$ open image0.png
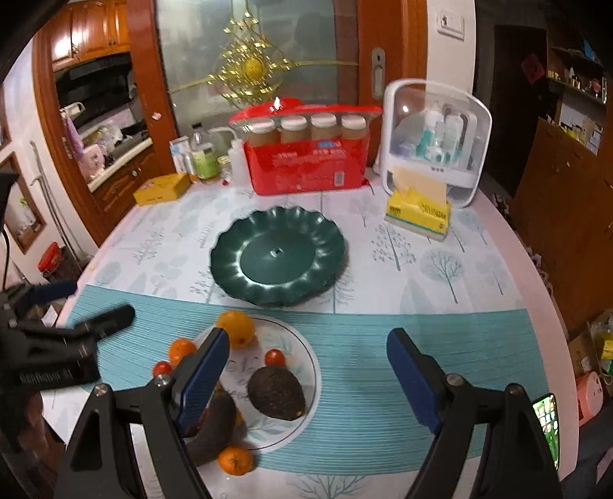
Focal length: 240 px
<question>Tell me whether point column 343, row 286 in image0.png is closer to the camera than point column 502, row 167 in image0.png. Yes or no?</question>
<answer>Yes.</answer>
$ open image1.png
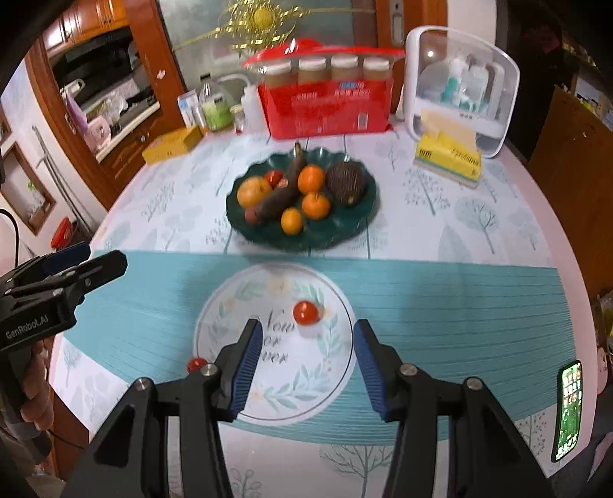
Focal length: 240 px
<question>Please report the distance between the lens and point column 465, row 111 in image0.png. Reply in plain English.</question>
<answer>Somewhere near 39.7 centimetres.</answer>
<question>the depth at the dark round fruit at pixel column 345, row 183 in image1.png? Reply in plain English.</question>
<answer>It's 31.6 centimetres away.</answer>
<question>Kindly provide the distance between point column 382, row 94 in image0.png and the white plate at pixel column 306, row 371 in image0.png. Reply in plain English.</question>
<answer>My estimate is 70.2 centimetres.</answer>
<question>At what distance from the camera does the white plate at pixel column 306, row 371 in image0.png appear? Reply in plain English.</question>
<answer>About 28.1 centimetres from the camera.</answer>
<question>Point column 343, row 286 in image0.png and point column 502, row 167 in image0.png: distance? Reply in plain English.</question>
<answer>About 278.4 centimetres, straight-line.</answer>
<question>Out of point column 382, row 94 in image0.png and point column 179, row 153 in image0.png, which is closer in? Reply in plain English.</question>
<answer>Point column 382, row 94 in image0.png is closest.</answer>
